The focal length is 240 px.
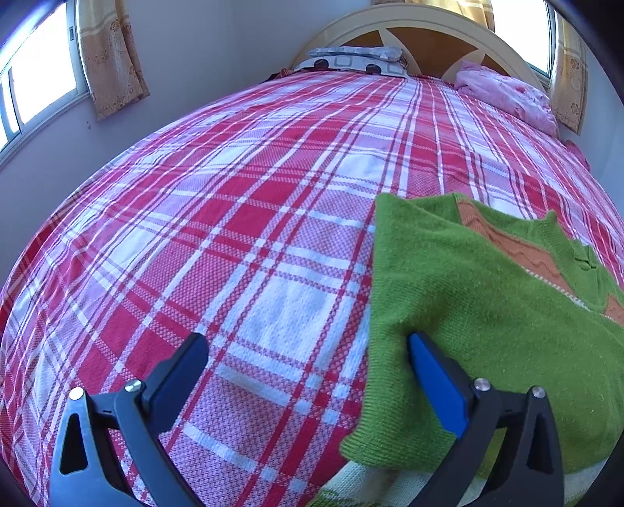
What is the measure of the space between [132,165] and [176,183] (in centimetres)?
18.6

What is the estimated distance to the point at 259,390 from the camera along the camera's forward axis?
103mm

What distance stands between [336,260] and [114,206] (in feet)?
0.96

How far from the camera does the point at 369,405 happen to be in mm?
86

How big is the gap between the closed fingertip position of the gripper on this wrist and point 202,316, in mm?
60

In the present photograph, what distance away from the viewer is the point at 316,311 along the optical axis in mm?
128

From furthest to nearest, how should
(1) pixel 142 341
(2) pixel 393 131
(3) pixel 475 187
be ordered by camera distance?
(2) pixel 393 131 > (3) pixel 475 187 > (1) pixel 142 341

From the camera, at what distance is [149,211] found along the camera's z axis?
213 millimetres

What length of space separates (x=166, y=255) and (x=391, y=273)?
0.16 m

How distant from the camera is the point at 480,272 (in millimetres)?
103

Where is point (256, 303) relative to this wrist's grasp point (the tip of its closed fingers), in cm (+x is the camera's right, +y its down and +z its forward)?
(-2.8, -1.5, 0.4)

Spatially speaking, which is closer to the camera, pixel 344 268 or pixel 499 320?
pixel 499 320

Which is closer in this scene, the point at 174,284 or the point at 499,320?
the point at 499,320

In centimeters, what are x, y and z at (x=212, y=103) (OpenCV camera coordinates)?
(-30.0, -53.2, 59.9)

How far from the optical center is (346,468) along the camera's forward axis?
0.08 meters

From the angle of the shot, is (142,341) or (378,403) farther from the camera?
(142,341)

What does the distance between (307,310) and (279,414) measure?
0.188 feet

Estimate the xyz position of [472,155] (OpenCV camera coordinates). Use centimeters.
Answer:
(22.0, -14.9, 23.5)

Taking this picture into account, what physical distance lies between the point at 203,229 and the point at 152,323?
0.09 metres

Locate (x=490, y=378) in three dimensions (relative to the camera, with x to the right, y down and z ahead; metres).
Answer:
(0.088, 0.052, 0.080)

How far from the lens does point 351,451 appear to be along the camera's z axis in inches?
2.97

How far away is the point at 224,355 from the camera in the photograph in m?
0.12

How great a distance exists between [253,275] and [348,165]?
0.15 m

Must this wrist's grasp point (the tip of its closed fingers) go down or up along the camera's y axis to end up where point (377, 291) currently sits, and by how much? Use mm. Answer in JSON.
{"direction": "up", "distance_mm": 23}

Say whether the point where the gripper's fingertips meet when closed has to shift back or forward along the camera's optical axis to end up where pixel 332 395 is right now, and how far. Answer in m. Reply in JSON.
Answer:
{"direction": "back", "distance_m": 0.031}

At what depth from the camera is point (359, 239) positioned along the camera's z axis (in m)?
0.16

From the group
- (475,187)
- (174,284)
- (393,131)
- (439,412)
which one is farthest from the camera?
(393,131)
